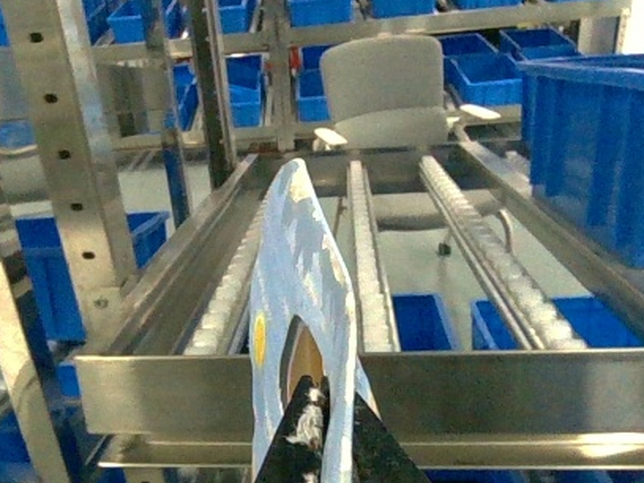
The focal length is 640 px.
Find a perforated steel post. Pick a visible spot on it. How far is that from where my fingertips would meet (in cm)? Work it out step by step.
Where the fingertips would meet: pixel (321, 399), depth ≈ 10.0 cm
Perforated steel post: pixel (57, 179), depth ≈ 59.0 cm
Forward = object depth - fingertip depth = 59.0 - 10.0 = 49.0 cm
Right of the fingertips ≈ -20.2 cm
Down from the fingertips ≈ -9.4 cm
Straight-line distance = √(forward² + right² + down²) = √(49.0² + (-20.2)² + (-9.4)²) = 53.8 cm
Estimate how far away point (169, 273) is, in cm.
71.0
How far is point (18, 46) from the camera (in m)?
0.530
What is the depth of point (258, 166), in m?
1.225
